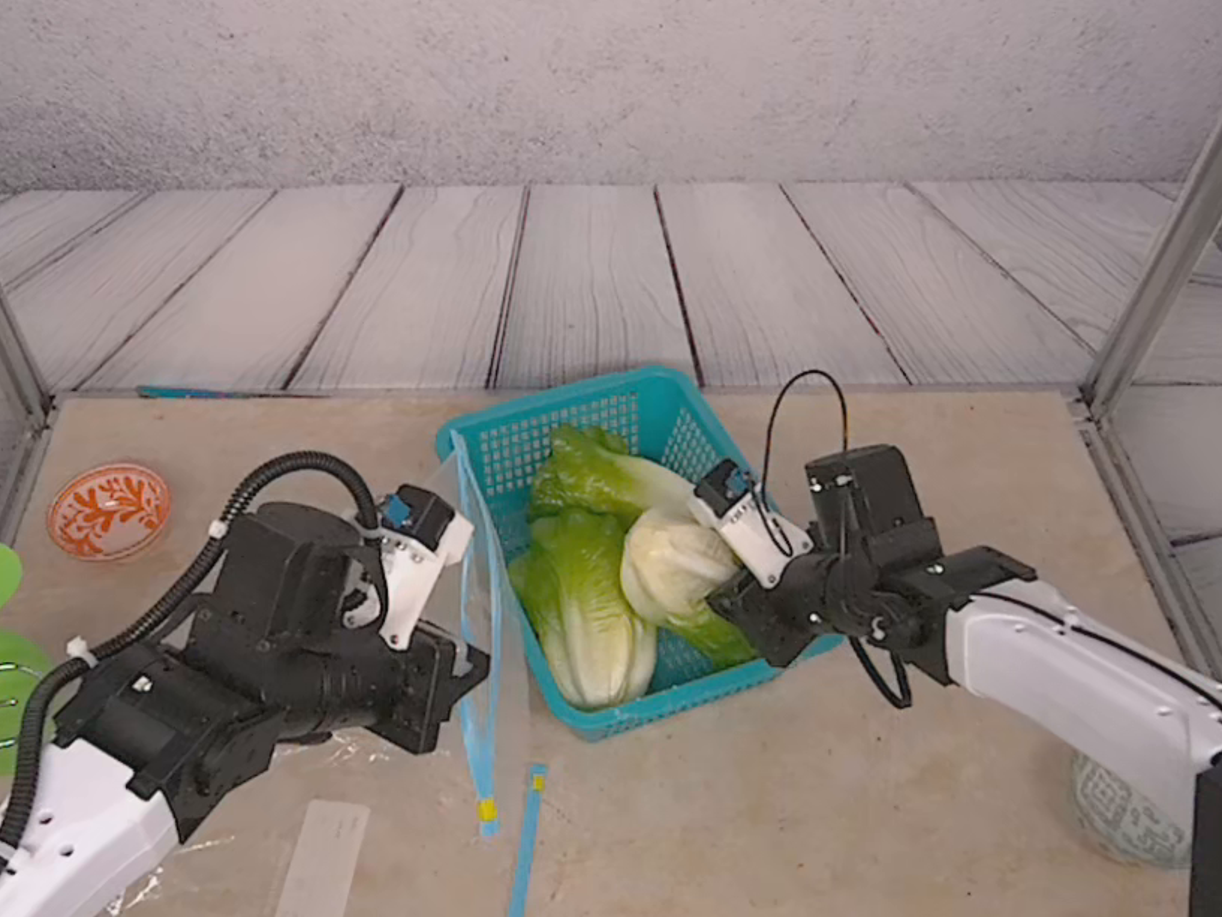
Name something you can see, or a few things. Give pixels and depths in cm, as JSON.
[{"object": "orange patterned bowl", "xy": [104, 511], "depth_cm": 110.0}]
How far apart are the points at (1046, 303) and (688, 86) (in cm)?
47.7
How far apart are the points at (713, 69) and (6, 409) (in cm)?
82.5
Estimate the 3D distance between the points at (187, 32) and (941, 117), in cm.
67.4
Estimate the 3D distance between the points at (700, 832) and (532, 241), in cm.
58.3
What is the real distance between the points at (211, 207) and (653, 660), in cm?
60.2
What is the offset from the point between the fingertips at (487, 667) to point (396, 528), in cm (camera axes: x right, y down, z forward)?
-5.2, -9.5, -8.3
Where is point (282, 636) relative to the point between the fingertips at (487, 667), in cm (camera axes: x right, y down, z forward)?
-10.2, -4.4, -16.8
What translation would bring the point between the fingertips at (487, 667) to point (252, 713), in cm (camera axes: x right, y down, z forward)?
-11.0, -1.1, -19.8
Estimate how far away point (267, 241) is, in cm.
113.2
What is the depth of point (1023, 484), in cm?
117.1
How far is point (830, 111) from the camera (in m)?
1.028
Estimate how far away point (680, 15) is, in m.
0.959
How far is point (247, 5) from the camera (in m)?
0.950
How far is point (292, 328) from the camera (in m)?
1.217
